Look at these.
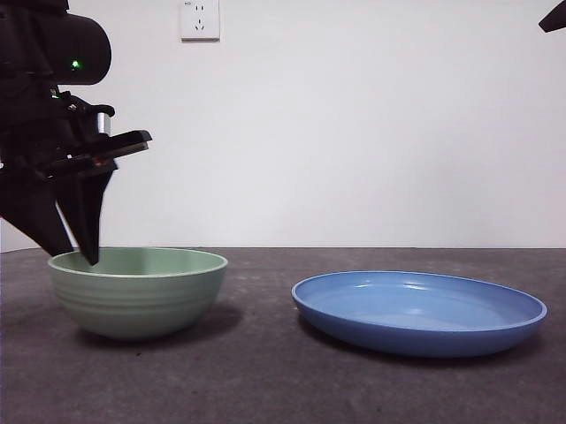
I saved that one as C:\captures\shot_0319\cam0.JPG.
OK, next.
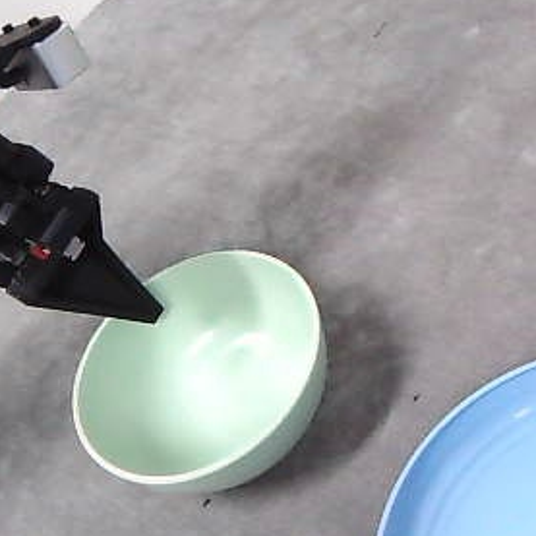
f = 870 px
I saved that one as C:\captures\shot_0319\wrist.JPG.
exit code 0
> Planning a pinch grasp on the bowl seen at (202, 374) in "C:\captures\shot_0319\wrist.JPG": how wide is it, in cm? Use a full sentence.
The breadth of the bowl seen at (202, 374) in "C:\captures\shot_0319\wrist.JPG" is about 13 cm.
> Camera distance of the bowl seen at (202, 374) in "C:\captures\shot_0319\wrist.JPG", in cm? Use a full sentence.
The camera sees the bowl seen at (202, 374) in "C:\captures\shot_0319\wrist.JPG" at a depth of 49 cm.
